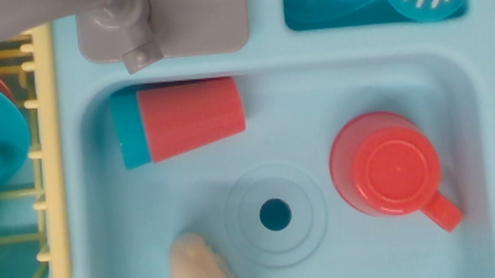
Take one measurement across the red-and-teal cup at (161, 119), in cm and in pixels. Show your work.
Physical span ≈ 6.9 cm
Endpoints: (117, 131), (240, 99)
Span in pixels = sqrt((240 - 117)^2 + (131 - 99)^2) = 127 px
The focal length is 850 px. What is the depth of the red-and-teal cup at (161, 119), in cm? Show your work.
Distance from the camera = focal length * physical span / span in pixels = 850 * 6.9 / 127 = 46.2 cm
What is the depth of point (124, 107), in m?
0.453
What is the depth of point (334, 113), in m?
0.485
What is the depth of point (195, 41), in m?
0.413
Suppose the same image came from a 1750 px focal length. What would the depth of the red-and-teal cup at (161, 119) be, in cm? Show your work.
Distance from the camera = focal length * physical span / span in pixels = 1750 * 6.9 / 127 = 95.1 cm
